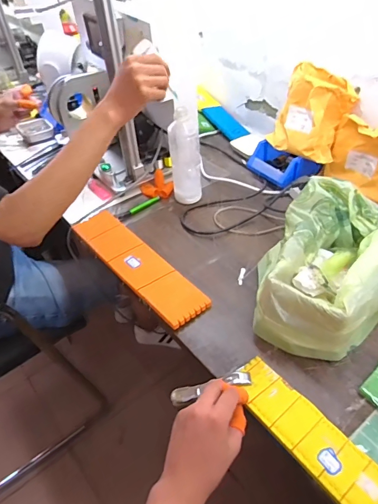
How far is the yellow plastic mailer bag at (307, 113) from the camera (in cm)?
87.7
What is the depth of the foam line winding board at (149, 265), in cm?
72.4
